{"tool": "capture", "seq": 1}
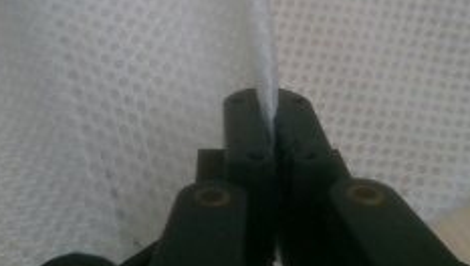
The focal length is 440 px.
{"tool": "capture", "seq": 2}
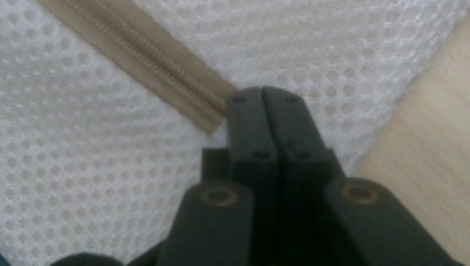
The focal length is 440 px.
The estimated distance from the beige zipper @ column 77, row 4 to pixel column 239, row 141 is 6.3 cm.
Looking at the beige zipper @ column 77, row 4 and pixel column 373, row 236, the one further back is the beige zipper @ column 77, row 4.
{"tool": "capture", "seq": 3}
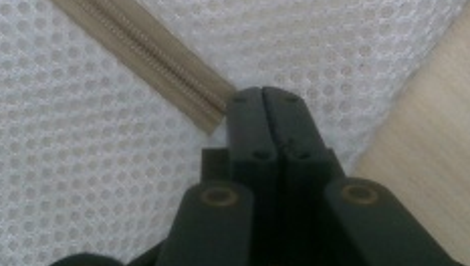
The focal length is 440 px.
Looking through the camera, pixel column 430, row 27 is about 10.6 cm away.
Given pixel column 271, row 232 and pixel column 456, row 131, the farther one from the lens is pixel column 456, row 131.
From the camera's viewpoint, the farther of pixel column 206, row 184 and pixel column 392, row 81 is pixel column 392, row 81.
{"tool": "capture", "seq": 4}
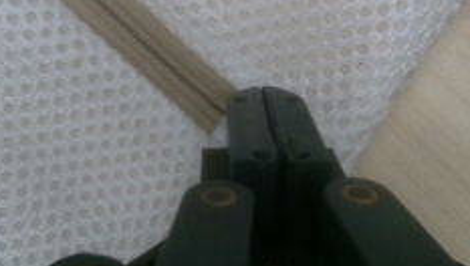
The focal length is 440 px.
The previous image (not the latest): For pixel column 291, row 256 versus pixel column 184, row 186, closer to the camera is pixel column 291, row 256.
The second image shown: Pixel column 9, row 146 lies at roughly 11.3 cm from the camera.
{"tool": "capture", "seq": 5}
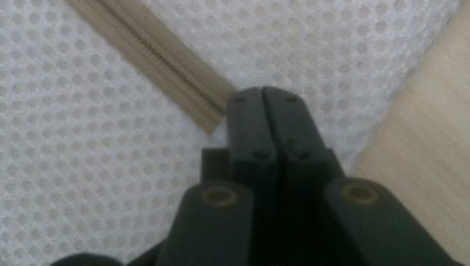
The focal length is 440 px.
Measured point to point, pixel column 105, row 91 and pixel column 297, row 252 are 5.2 cm apart.
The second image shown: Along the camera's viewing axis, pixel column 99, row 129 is 10.6 cm out.
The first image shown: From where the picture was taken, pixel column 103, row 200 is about 11.3 cm away.
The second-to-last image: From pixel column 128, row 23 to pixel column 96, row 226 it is 4.4 cm.
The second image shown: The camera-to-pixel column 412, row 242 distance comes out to 5.7 cm.
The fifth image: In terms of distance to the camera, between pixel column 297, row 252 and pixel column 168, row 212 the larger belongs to pixel column 168, row 212.
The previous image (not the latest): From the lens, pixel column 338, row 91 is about 9.1 cm away.
